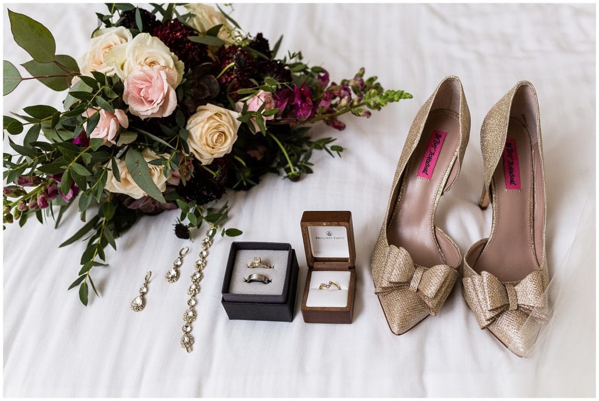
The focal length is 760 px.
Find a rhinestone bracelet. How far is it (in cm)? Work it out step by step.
Pixel: (196, 290)
Edge pixels: (183, 348), (211, 228)
Apparent size = √((211 − 183)² + (348 − 228)²) = 123 px
True size ≈ 12.1 cm
Distance = focal length × true size ÷ apparent size = 760 × 12.1 ÷ 123 = 74.8 cm
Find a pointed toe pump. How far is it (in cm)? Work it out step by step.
Pixel: (513, 227)
Edge pixels: (508, 347), (517, 83)
Apparent size = √((517 − 508)² + (347 − 83)²) = 264 px
True size ≈ 25.2 cm
Distance = focal length × true size ÷ apparent size = 760 × 25.2 ÷ 264 = 72.5 cm
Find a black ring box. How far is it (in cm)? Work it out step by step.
Pixel: (262, 301)
Edge pixels: (249, 320), (279, 243)
Apparent size = √((279 − 249)² + (320 − 243)²) = 83 px
True size ≈ 7.6 cm
Distance = focal length × true size ÷ apparent size = 760 × 7.6 ÷ 83 = 69.6 cm
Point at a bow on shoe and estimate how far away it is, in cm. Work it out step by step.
Pixel: (506, 297)
Edge pixels: (465, 294), (546, 299)
Apparent size = √((546 − 465)² + (299 − 294)²) = 81 px
True size ≈ 7.1 cm
Distance = focal length × true size ÷ apparent size = 760 × 7.1 ÷ 81 = 66.6 cm
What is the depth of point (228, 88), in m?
0.741
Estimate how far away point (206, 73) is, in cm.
74.5
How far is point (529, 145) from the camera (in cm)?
76.7
